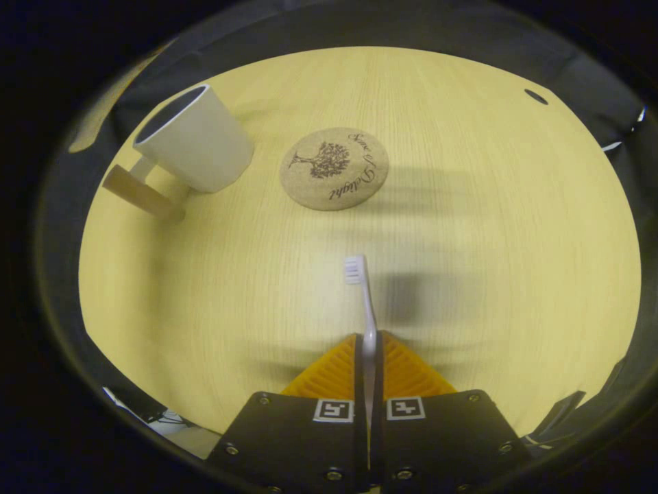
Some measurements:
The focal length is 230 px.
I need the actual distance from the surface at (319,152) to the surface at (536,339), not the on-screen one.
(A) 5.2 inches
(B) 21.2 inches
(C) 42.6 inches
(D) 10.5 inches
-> D
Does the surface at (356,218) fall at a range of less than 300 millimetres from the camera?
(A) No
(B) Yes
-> B
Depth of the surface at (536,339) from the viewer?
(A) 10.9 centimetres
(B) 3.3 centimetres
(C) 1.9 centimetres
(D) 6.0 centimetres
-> A
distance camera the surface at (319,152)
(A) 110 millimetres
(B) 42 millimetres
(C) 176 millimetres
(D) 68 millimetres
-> C
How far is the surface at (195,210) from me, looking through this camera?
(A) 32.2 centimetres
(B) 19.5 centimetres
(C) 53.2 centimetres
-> B
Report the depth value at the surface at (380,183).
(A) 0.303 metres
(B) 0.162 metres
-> B
